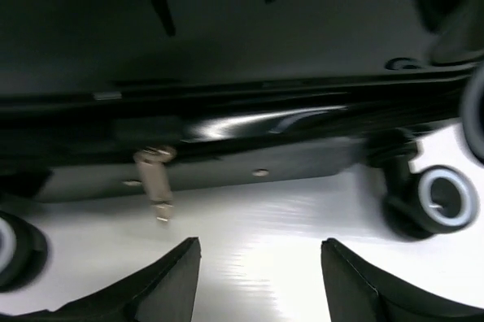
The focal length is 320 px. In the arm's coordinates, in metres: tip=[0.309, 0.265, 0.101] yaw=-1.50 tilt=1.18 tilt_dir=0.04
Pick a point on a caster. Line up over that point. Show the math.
Caster: pixel (22, 243)
Going straight down, the gripper lands at: (251, 271)
Gap right in the image ≈ -0.156 m
Gap up in the image ≈ 0.013 m
Image right, in the arm's axes = (cos(yaw), sin(yaw)) = (cos(-1.50), sin(-1.50)) = (0.071, -0.997)
Image up, in the arm's axes = (-sin(yaw), cos(yaw)) = (0.997, 0.071)
Move = gap right · image right + gap up · image up = -0.156 · (0.071, -0.997) + 0.013 · (0.997, 0.071) = (0.002, 0.156) m
Target = tip + move = (0.309, 0.265) + (0.002, 0.156) = (0.311, 0.421) m
Length of the move = √(0.002² + 0.156²) = 0.156 m
Already lined up (within 0.02 m)? 0.156 ≥ 0.02, so no
